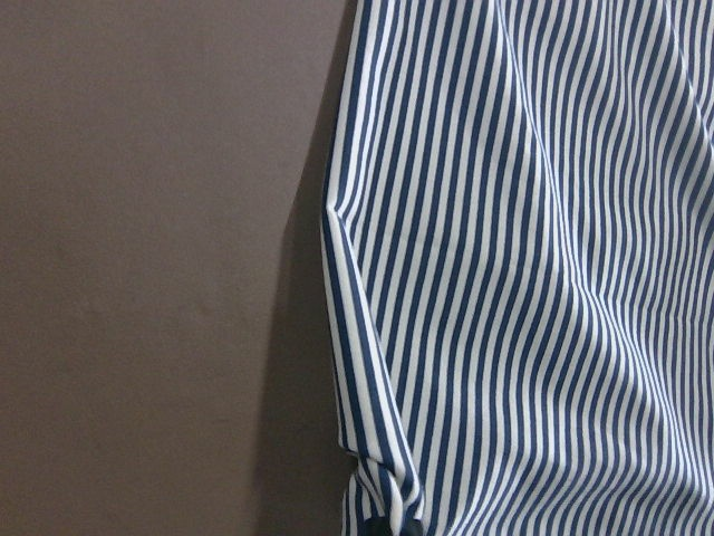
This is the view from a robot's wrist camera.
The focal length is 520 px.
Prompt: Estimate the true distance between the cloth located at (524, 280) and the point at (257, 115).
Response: 12.1 cm

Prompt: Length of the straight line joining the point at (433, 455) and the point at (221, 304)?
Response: 9.3 cm

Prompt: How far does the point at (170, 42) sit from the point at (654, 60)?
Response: 22.1 cm

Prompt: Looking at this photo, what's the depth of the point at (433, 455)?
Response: 18.8 cm

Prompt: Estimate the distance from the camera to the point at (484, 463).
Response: 19.1 cm

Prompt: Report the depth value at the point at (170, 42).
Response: 17.0 cm

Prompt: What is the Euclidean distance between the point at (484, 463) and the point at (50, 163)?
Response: 17.7 cm

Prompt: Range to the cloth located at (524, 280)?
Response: 20.9 cm

